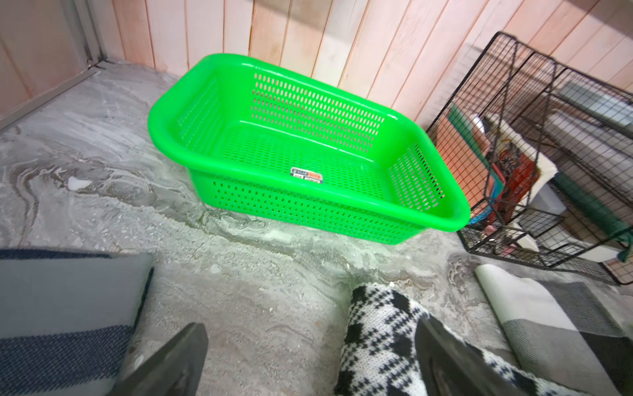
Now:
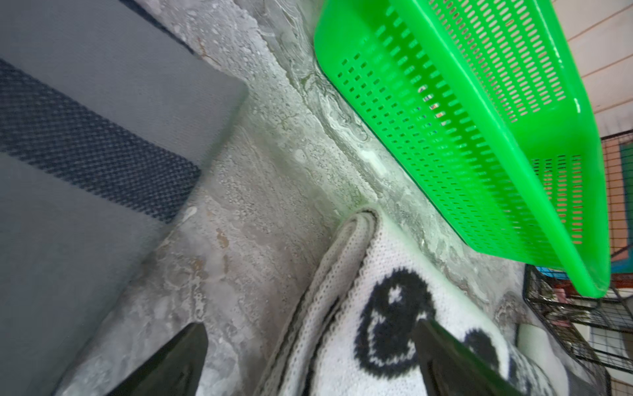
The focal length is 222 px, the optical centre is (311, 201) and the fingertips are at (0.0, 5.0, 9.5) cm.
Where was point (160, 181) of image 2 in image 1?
[101, 351]
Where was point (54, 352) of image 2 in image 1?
out of view
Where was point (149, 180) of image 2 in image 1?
[93, 355]
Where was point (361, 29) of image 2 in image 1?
[207, 180]
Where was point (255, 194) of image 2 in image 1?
[188, 317]
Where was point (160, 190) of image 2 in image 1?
[103, 357]
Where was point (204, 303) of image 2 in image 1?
out of view
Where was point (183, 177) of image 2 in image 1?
[118, 338]
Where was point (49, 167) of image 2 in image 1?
[20, 389]
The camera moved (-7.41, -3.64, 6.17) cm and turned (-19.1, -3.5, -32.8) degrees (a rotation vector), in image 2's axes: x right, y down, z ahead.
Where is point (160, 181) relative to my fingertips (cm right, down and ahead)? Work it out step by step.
Same point in image 1: (101, 351)
Lens distortion: small
Corrected for the turn = (101, 351) rotated by (19.1, 3.5, 32.8) degrees = (115, 148)
Disparity in x = 115 - 160 = -45 px
Pixels from centre = 115 - 311 = -196 px
Depth = (focal length * move right - pixels from centre * move ahead) / disparity = (222 * (-7.41) - (-196) * 6.17) / (-45) = (-1645.02 - (-1209.32)) / (-45) = -435.7 / (-45) = 9.7 cm
Right of the camera = (x - centre x) * depth / focal length = (160 - 311) * 9.7 / 222 = -6.6 cm
Down from the camera = (y - centre y) * depth / focal length = (181 - 201) * 9.7 / 222 = -0.9 cm
Offset = (right, down, depth) - fingertips = (-6.6, -0.9, 9.7) - (0.0, 5.0, 9.5) = (-6.6, -5.9, 0.2) cm
Between the fingers? no
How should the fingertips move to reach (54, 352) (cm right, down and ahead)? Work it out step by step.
Same point in image 1: out of view, so can't triangulate
Depth by eye ~ 8.3 cm
Right of the camera ~ -9.6 cm
Down from the camera ~ 5.3 cm
Offset = (right, down, depth) - fingertips = (-9.6, 5.3, 8.3) - (0.0, 5.0, 9.5) = (-9.6, 0.3, -1.2) cm
Between the fingers? no
